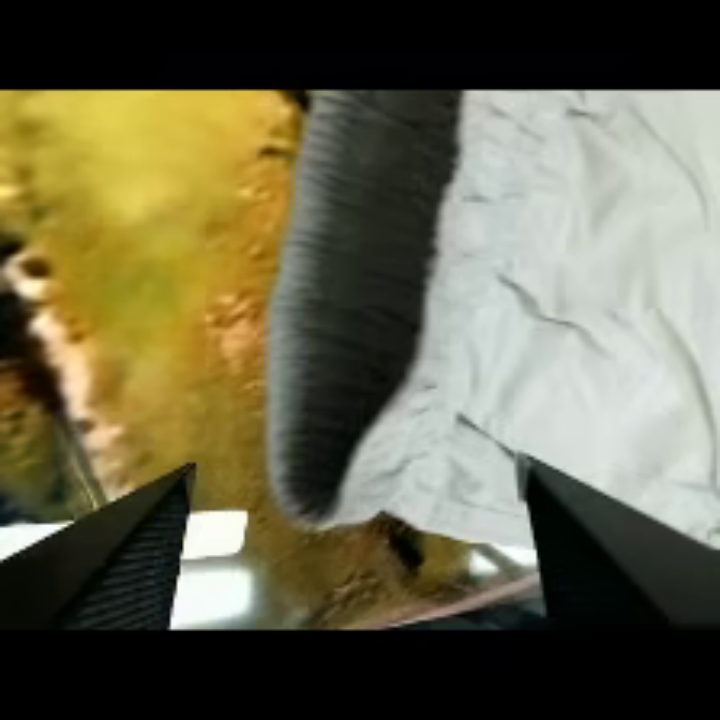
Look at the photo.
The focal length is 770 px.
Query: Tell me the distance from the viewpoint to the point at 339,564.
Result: 232 mm
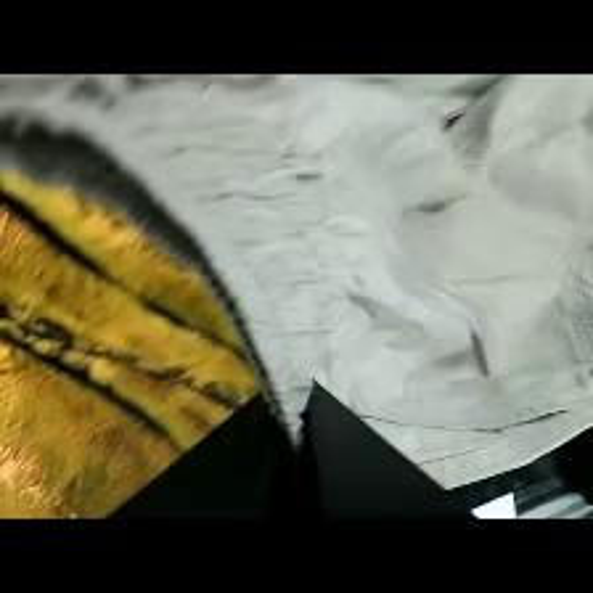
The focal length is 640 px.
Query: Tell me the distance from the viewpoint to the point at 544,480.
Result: 618 mm
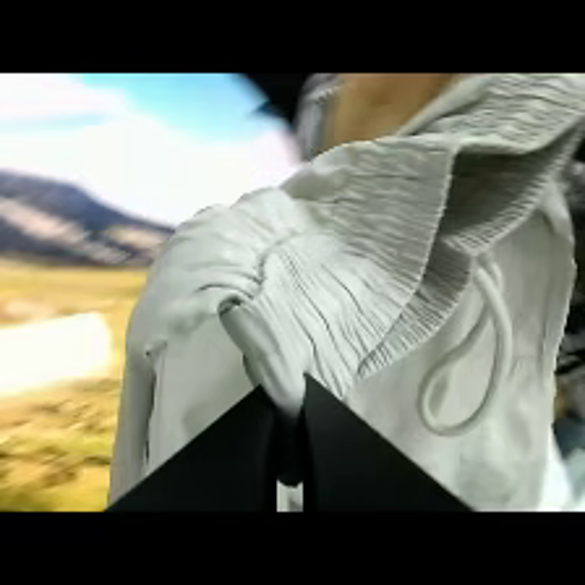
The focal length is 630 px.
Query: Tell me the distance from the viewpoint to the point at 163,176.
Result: 776 mm
